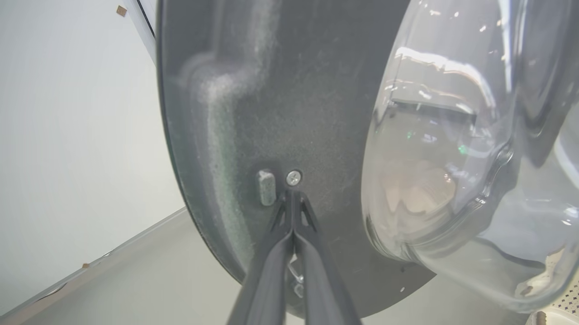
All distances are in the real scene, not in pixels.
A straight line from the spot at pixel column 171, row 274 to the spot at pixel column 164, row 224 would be 7 inches long.
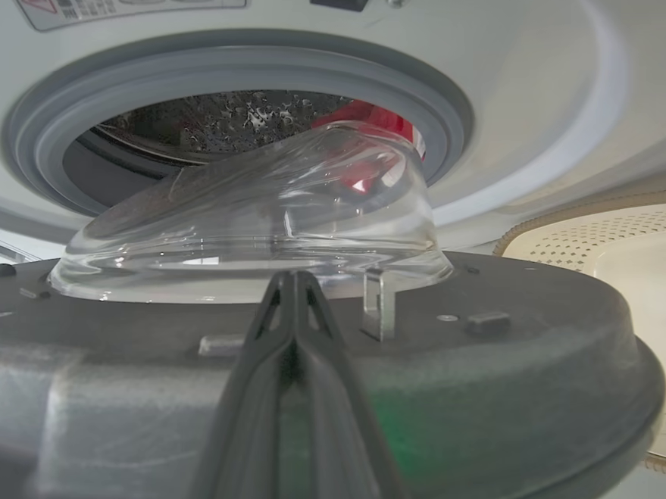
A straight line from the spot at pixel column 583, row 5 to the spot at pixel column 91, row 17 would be 7 inches long.
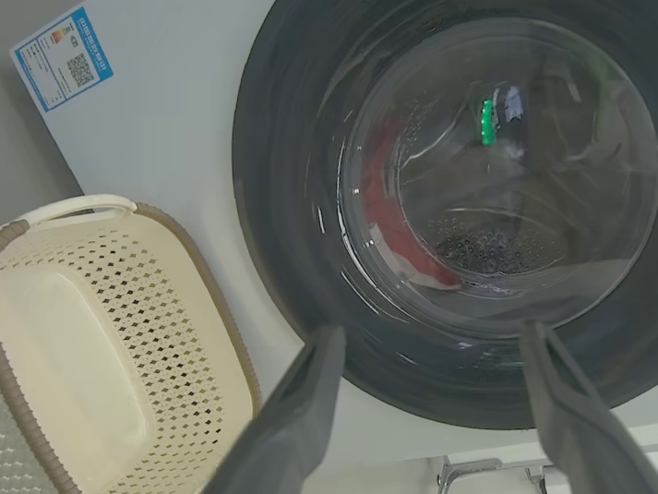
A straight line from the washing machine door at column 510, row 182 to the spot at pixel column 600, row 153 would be 3 inches long.
